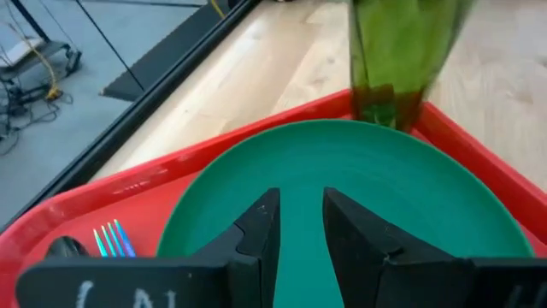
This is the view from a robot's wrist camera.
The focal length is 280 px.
### Hey, are your fingertips off to the left of the dark-bowled spoon at pixel <66, 248>? Reply YES or NO.
NO

### gripper close to the light-blue fork at pixel <113, 239>: should it move right or left to back off?
Right

### I need the gripper to get closer to the light-blue fork at pixel <113, 239>. In the image, should it go down or up?
Down

